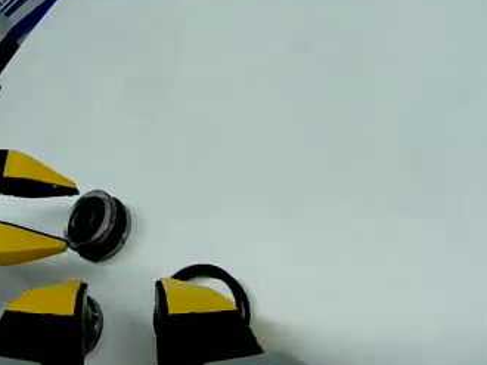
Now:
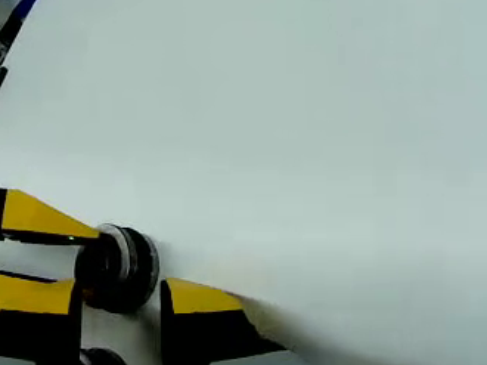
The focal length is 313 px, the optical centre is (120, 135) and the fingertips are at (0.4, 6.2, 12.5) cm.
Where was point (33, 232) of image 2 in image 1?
[27, 180]
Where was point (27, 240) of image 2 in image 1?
[19, 193]
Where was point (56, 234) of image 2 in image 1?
[45, 182]
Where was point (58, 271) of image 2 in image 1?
[44, 223]
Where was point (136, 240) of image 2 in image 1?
[118, 206]
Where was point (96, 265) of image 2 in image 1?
[84, 221]
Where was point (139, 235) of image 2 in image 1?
[121, 204]
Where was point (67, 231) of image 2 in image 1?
[53, 180]
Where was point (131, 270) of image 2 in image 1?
[108, 228]
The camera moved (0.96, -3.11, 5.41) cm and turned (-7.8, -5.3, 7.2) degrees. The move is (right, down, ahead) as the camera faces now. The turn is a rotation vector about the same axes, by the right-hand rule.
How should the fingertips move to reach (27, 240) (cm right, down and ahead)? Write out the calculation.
Match in image 1: (19, 193)
Lens distortion: large, but it has little effect on this depth
With the camera's turn undone = (19, 193) rotated by (7.8, 5.3, -7.2) degrees = (57, 159)
Shift in y = 159 − 240 = -81 px
Pixels from centre = 159 − 135 = 24 px
Depth = (focal length × move down − pixels from centre × move ahead) ÷ shift = (313 × (-3.11) − 24 × 5.41) ÷ (-81) = (-973.43 − 129.84) ÷ (-81) = -1103.27 ÷ (-81) = 13.6 cm
Right of the camera ≈ -4.4 cm
Down from the camera ≈ 4.9 cm
Offset = (right, down, depth) − fingertips = (-4.4, 4.9, 13.6) − (0.4, 6.2, 12.5) = (-4.8, -1.3, 1.1) cm
Between the fingers? maybe
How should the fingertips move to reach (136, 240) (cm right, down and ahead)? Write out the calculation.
Match in image 1: (118, 206)
Lens distortion: small
With the camera's turn undone = (118, 206) rotated by (7.8, 5.3, -7.2) degrees = (153, 160)
Shift in y = 160 − 240 = -80 px
Pixels from centre = 160 − 135 = 25 px
Depth = (focal length × move down − pixels from centre × move ahead) ÷ shift = (313 × (-3.11) − 25 × 5.41) ÷ (-80) = (-973.43 − 135.25) ÷ (-80) = -1108.68 ÷ (-80) = 13.9 cm
Right of the camera ≈ 0.7 cm
Down from the camera ≈ 4.9 cm
Offset = (right, down, depth) − fingertips = (0.7, 4.9, 13.9) − (0.4, 6.2, 12.5) = (0.3, -1.3, 1.4) cm
Between the fingers? maybe
